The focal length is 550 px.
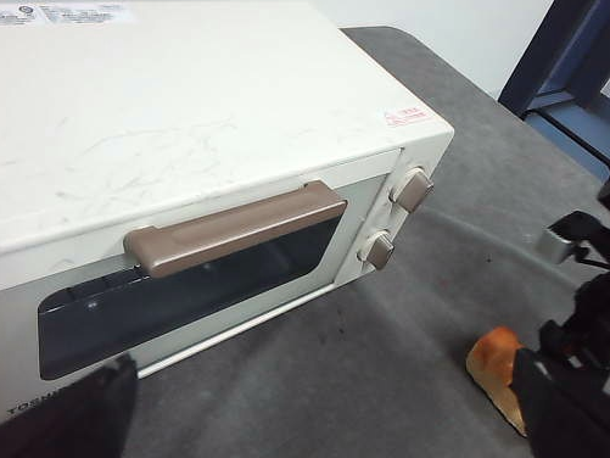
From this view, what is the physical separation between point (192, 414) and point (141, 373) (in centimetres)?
5.1

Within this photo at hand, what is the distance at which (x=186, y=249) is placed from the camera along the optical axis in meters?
0.283

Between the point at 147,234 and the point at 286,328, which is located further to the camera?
the point at 286,328

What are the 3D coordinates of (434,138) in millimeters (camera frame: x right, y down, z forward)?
(100, -71, 426)

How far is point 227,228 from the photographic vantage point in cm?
30.2

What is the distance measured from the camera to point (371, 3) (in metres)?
1.039

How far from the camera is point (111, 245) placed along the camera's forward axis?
0.281 meters

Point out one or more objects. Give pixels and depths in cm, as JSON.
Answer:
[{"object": "bread", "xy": [496, 372], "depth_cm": 50.7}]

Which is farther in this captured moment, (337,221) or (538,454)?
(337,221)

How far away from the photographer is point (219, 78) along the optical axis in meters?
0.385

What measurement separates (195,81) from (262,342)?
0.766 ft

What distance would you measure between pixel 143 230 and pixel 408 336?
1.109ft

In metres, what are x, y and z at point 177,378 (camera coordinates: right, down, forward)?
(-0.101, 0.118, 0.442)

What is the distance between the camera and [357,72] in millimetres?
456

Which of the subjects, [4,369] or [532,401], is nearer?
[532,401]

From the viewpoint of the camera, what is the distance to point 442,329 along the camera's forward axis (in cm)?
56.7

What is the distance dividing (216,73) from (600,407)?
34.8 centimetres

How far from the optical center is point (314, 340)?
1.671 ft
